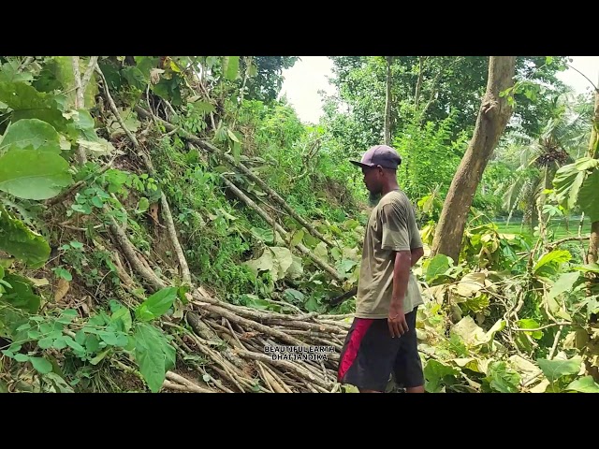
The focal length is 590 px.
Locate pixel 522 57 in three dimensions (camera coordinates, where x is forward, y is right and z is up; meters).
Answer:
(2.72, 1.03, 0.77)

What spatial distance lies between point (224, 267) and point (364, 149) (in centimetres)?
89

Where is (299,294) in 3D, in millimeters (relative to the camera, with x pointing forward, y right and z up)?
(2941, 2, -347)

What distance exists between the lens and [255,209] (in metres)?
3.18

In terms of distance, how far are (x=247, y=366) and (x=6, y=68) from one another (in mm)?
1544

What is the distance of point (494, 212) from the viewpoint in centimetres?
318

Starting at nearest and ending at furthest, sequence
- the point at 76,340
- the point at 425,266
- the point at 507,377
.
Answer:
the point at 76,340 → the point at 507,377 → the point at 425,266

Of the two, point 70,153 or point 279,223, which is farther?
point 279,223

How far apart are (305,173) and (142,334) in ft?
4.56

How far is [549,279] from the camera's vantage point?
9.25 ft

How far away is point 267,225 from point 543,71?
155 centimetres

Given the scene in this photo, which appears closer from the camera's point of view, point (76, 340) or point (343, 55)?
point (76, 340)

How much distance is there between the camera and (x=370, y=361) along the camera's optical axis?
2.41 metres

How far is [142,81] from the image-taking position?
9.20 ft

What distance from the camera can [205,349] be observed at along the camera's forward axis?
260 cm

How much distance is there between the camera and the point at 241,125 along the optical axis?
3166 millimetres

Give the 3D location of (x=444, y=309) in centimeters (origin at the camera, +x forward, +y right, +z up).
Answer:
(296, 73, -42)

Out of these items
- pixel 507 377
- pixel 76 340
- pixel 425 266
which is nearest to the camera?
pixel 76 340

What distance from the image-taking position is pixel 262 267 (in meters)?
2.96

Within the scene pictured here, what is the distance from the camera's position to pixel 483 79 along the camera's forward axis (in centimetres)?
288

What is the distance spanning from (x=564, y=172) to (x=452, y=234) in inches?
30.5

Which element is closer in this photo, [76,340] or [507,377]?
[76,340]

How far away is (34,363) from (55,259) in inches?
25.3
